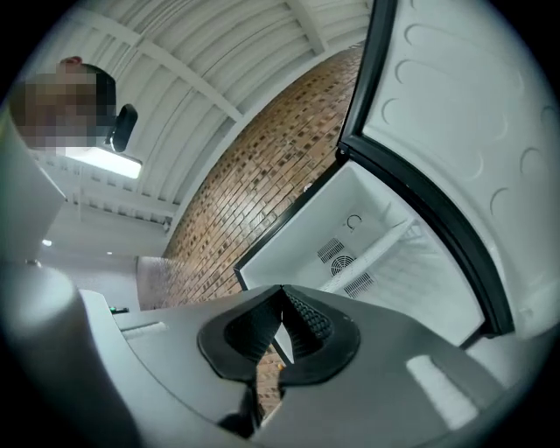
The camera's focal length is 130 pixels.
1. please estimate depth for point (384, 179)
Around 17.7 centimetres.
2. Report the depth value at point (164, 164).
Around 123.6 centimetres.
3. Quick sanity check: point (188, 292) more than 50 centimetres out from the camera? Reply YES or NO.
YES.
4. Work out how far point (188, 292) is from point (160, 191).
Around 140.6 centimetres.
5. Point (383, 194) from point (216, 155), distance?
Around 153.4 centimetres.
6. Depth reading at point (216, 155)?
Around 125.9 centimetres.
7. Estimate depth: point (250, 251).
Around 32.2 centimetres.
